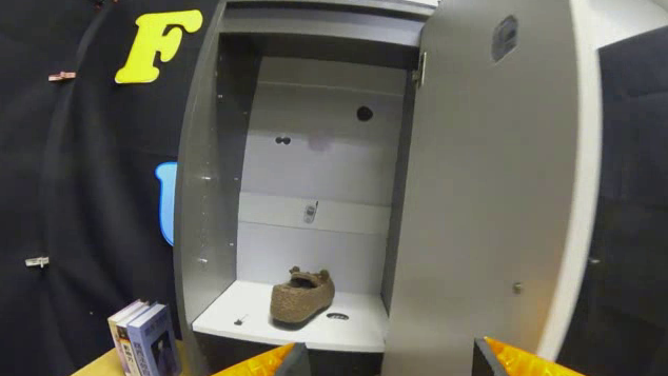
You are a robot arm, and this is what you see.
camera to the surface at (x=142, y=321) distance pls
24.4 in
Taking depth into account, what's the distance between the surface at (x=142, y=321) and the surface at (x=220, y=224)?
12.4 in
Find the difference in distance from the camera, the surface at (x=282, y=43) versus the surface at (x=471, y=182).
13.2 in
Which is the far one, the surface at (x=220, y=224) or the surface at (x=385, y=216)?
the surface at (x=385, y=216)
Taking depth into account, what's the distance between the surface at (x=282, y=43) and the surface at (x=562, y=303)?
25.5 in
